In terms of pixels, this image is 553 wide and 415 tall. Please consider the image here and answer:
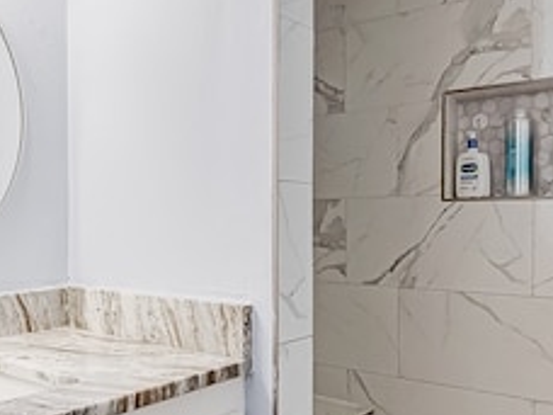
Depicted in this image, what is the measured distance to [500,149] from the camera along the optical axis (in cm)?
225

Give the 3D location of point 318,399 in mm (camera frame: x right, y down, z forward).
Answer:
(145, 709, 2468)

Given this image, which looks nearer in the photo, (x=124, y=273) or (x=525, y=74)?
(x=124, y=273)

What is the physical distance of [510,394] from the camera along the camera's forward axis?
6.97ft

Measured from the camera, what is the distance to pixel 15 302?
4.59 feet

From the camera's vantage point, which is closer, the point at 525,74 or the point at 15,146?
the point at 15,146

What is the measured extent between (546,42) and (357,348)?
1.16m

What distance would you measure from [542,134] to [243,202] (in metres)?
1.29

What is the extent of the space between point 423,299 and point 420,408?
0.37 metres

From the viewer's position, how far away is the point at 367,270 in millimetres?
2412

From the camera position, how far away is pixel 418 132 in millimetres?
2310

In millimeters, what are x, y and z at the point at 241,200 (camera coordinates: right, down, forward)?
(-72, -12, 1268)

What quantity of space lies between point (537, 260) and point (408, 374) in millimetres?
566

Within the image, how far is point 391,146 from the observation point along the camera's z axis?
7.77 ft

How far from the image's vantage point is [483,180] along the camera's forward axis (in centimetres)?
221

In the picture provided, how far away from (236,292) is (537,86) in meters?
1.34

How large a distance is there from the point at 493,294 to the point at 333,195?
2.16 ft

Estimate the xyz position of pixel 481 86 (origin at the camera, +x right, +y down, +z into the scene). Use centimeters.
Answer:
(63, -38, 220)

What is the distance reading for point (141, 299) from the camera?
1375 millimetres

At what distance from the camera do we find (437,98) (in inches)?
89.8
